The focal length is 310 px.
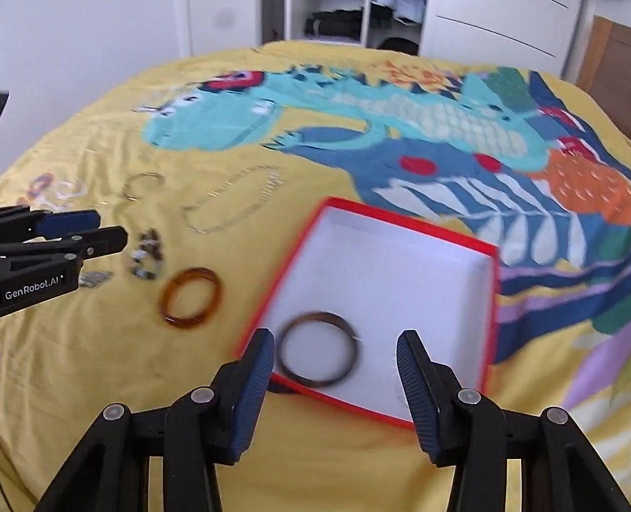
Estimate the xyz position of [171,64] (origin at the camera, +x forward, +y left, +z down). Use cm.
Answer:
(98.9, 59.9, -77.5)

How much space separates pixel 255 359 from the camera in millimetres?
97

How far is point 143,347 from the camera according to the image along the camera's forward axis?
267 mm

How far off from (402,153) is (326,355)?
360 millimetres

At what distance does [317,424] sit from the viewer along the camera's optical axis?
227mm

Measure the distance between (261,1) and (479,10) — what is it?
3.990 feet

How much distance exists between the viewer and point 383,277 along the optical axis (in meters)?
0.322

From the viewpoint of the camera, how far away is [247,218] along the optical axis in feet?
1.256

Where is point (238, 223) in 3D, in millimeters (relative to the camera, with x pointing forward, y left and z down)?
(379, 96, -41)

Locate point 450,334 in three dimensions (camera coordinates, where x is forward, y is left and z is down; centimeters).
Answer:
(27.5, -13.1, 7.7)

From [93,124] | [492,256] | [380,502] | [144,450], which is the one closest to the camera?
[144,450]

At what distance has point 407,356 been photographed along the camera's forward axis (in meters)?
0.102

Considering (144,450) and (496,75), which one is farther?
(496,75)

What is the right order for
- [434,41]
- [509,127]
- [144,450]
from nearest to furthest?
1. [144,450]
2. [509,127]
3. [434,41]

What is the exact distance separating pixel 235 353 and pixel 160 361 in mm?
78

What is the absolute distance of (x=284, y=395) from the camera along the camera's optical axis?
0.243 meters

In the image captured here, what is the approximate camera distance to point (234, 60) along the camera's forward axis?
36.25 inches

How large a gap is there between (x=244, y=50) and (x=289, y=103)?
2.194 ft

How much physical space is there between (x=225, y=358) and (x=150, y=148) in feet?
1.501

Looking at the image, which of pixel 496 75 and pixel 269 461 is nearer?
pixel 269 461

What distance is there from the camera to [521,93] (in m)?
0.671

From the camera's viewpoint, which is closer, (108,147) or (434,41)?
(108,147)

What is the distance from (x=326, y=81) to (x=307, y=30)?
3.357 feet
